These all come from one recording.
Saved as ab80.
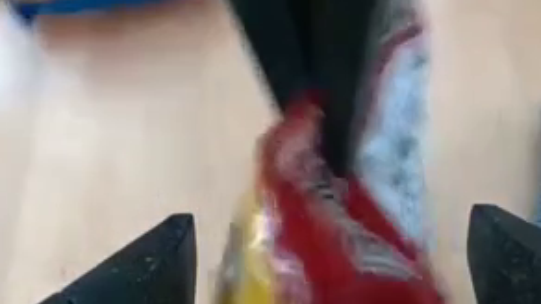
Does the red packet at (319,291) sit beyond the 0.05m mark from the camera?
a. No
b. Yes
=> b
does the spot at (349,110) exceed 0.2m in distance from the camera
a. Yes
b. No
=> b
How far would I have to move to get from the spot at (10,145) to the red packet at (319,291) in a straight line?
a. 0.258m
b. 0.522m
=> a
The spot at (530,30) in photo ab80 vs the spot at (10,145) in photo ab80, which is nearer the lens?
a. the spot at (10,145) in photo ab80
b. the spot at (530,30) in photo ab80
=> b
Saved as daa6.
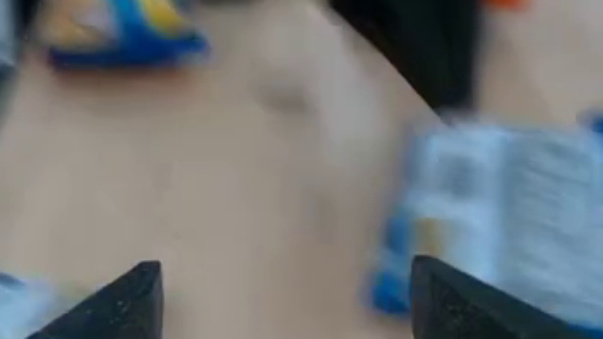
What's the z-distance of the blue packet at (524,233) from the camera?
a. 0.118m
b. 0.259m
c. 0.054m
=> b
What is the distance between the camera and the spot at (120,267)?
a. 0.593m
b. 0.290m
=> b
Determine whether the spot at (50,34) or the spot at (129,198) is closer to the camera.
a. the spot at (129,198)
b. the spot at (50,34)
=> a
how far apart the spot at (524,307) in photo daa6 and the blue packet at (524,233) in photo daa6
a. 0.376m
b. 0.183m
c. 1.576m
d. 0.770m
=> b
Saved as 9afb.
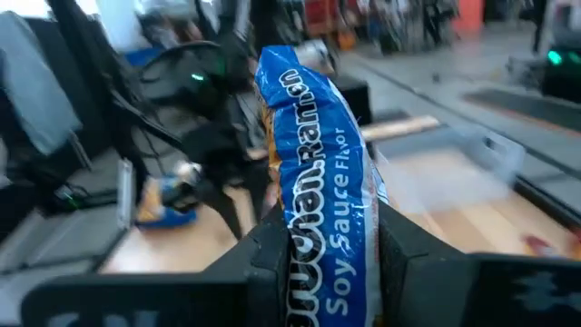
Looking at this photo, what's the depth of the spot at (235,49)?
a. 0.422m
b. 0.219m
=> a
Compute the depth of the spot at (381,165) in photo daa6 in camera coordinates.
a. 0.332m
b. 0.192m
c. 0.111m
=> a
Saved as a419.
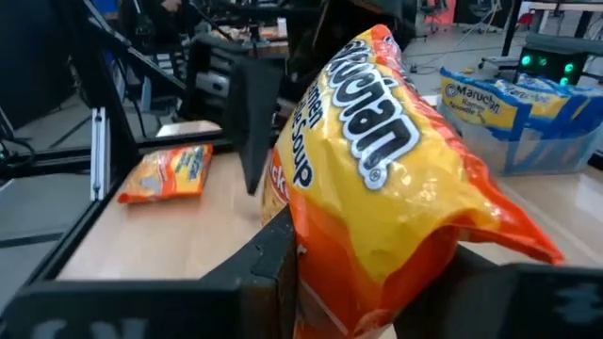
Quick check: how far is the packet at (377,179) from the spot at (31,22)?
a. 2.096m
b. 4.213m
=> b
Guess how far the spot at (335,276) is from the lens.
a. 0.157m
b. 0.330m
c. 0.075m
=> c
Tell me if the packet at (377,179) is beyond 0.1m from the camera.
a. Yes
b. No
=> b
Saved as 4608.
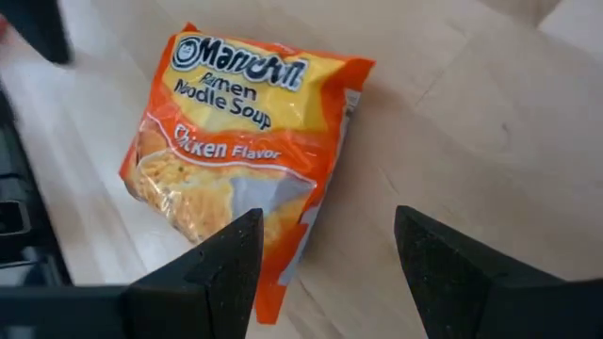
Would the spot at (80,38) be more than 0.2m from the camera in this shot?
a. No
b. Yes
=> b
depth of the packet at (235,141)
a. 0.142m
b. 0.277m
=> a
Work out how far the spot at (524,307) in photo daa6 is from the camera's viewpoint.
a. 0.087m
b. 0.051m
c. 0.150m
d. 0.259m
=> a
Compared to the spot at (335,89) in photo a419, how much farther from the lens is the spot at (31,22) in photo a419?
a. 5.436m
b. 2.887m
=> b
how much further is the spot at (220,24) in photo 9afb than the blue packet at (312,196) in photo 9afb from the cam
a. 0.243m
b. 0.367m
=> b
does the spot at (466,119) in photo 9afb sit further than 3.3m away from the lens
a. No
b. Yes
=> a
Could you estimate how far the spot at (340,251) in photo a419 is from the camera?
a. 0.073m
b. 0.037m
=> a
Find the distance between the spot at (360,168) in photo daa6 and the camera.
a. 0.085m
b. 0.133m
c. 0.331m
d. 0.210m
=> c
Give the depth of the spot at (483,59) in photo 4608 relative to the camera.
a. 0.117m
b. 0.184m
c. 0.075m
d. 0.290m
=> a
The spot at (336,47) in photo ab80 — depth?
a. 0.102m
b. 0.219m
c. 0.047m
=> a
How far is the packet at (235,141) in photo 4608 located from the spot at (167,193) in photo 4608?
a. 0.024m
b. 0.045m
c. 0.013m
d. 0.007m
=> b
